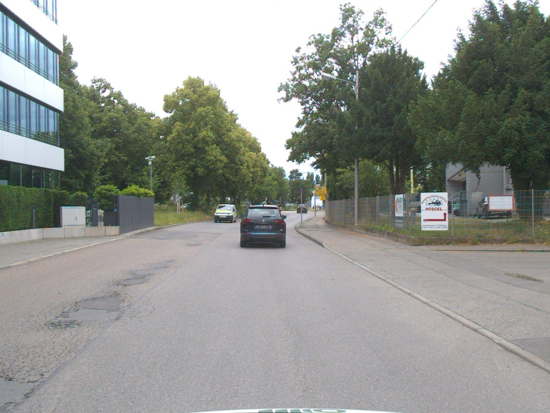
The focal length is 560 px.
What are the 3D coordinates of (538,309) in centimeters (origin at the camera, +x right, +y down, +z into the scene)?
(382, 142, 808)

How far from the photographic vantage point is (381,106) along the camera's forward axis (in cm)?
2931

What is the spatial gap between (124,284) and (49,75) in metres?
25.9

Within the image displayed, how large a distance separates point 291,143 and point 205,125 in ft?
64.1

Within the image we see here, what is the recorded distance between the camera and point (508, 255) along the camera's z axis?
1567 centimetres

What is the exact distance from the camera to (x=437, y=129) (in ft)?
71.5

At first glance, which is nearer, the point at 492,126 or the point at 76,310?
the point at 76,310

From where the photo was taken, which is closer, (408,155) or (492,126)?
(492,126)

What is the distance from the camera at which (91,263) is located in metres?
16.0

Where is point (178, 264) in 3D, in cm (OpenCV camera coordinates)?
(-270, 154, 1552)

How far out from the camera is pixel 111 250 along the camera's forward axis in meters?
20.4

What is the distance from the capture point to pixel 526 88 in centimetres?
2069

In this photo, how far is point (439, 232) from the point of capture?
19.3 meters

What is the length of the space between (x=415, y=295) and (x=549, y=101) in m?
13.1

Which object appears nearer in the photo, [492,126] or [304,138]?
[492,126]

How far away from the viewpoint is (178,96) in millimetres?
63716

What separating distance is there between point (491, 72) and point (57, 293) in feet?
53.6

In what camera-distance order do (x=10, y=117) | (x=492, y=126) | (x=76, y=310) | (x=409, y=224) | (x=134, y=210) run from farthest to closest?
(x=134, y=210)
(x=10, y=117)
(x=409, y=224)
(x=492, y=126)
(x=76, y=310)

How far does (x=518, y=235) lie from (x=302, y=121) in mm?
27882

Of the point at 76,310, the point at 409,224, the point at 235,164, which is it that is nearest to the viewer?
the point at 76,310

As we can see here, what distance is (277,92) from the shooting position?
1634 inches

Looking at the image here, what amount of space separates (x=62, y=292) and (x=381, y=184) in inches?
1011

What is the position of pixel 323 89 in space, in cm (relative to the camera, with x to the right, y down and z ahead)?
(348, -799, 3980)
